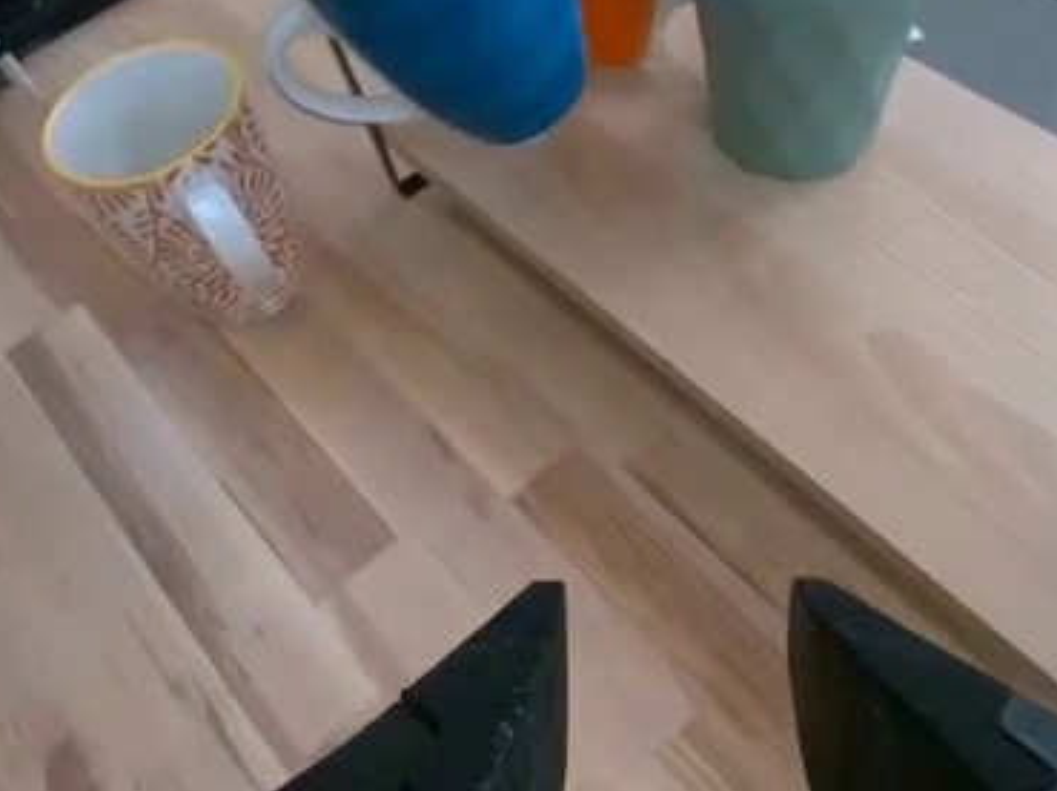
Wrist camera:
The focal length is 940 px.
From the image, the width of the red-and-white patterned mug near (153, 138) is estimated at 7.5 cm.
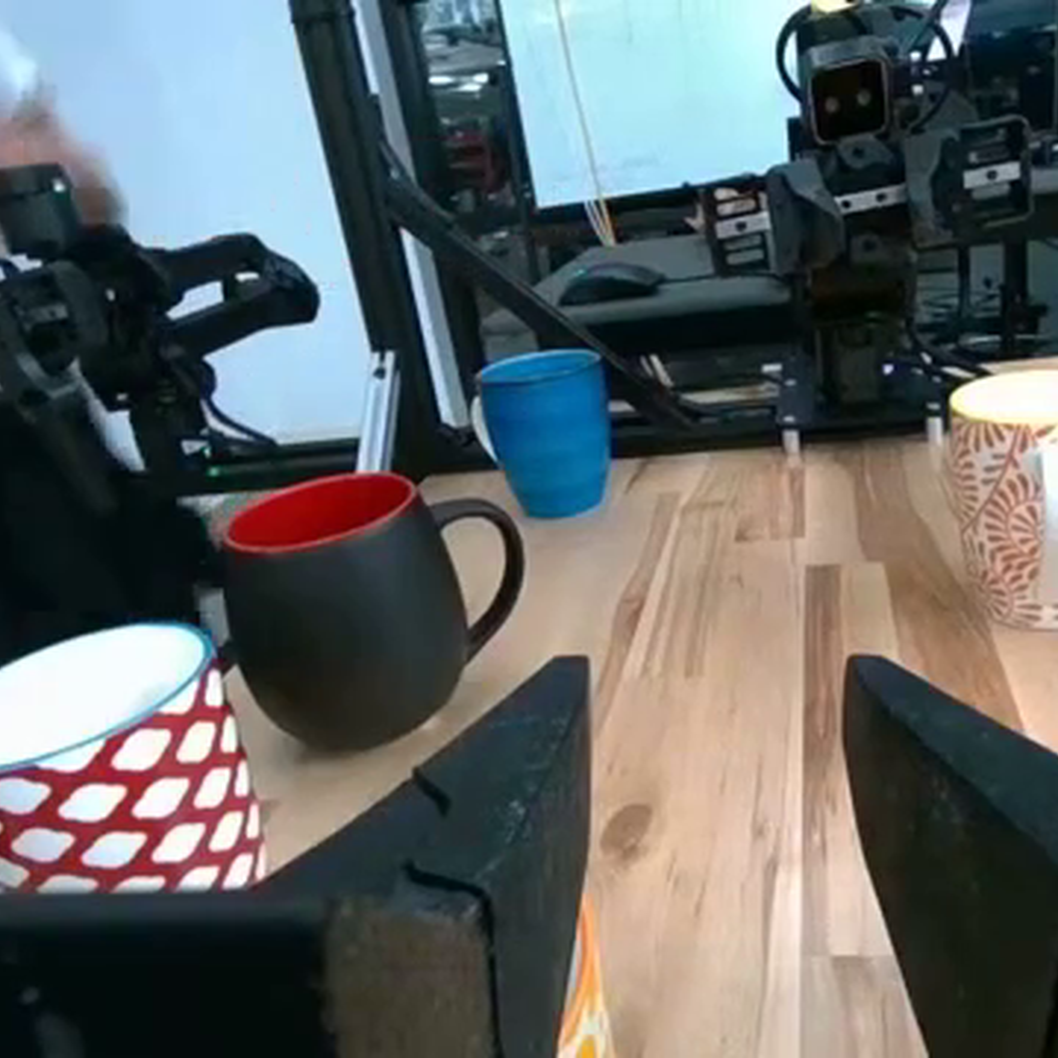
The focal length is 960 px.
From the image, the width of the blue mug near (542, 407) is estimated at 9.4 cm.
